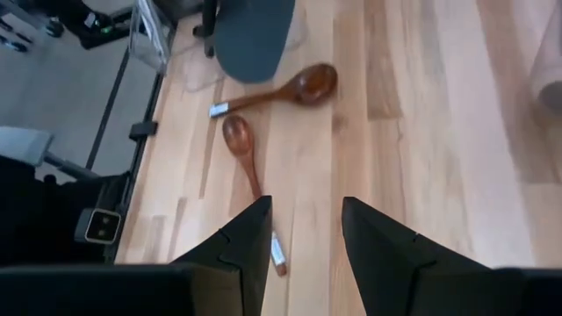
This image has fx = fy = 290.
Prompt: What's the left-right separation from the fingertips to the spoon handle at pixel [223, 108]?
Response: left by 4 inches

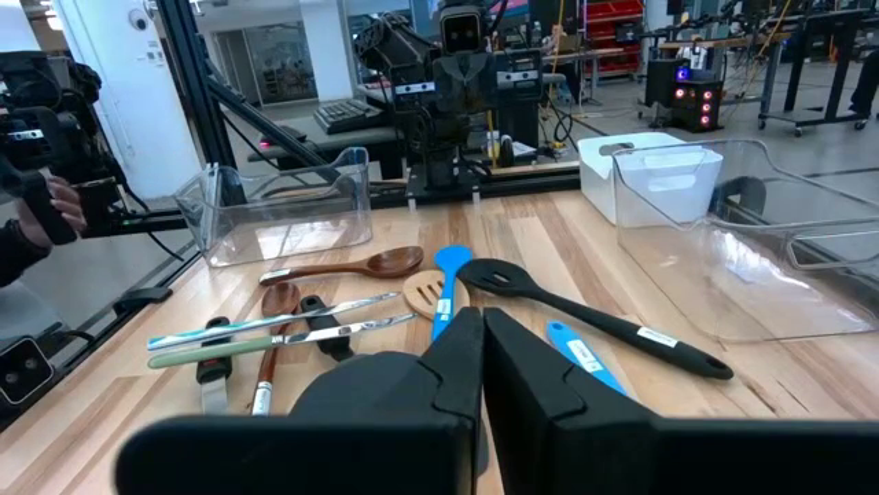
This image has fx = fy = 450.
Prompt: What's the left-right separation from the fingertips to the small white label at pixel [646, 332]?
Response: right by 6 inches

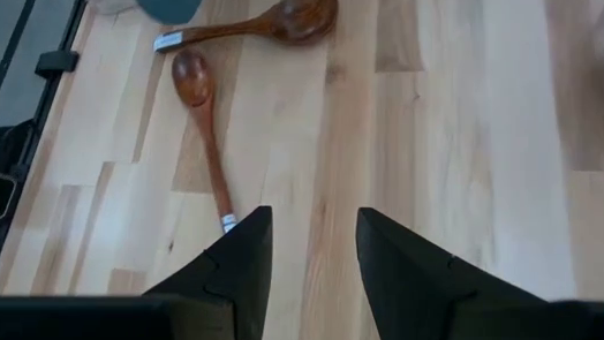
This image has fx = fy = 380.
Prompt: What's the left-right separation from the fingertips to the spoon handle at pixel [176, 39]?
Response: left by 5 inches

